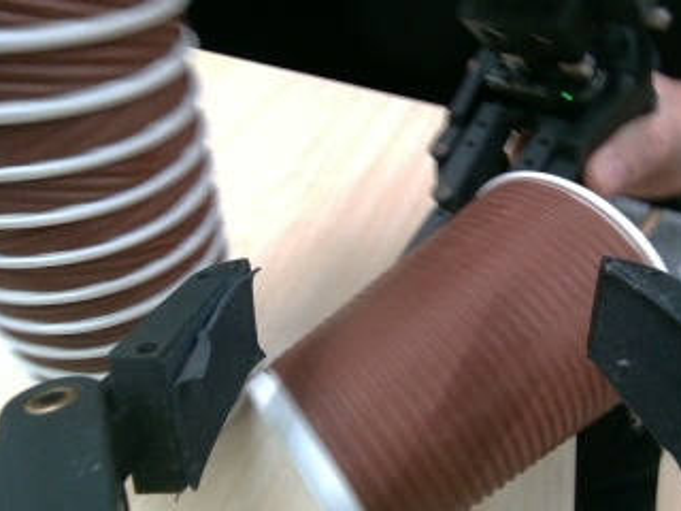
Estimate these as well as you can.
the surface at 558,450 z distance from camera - 23 cm
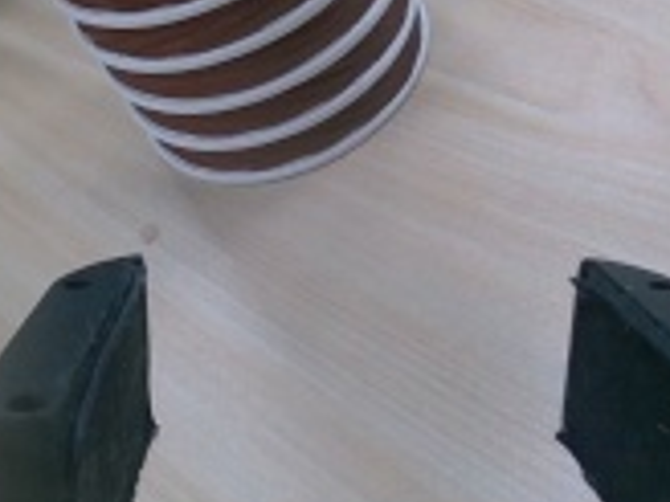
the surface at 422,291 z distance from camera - 21 cm
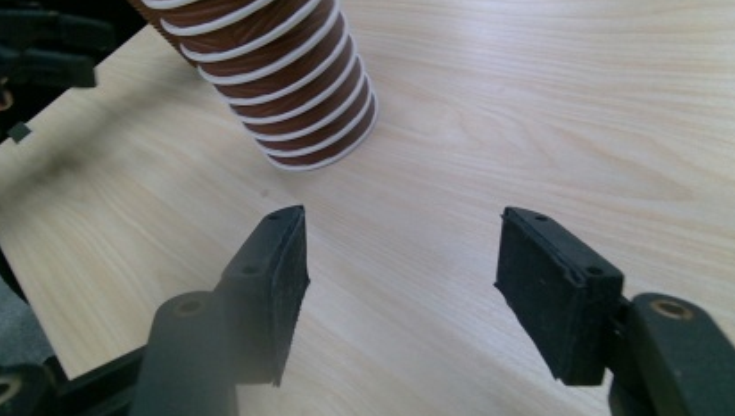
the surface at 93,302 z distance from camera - 25 cm
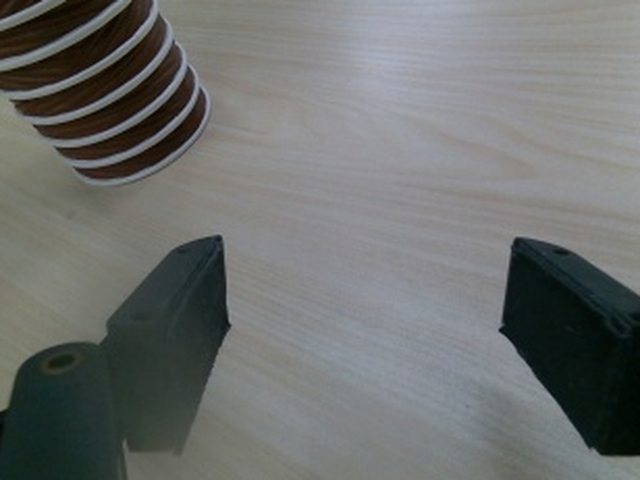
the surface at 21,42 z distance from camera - 18 cm
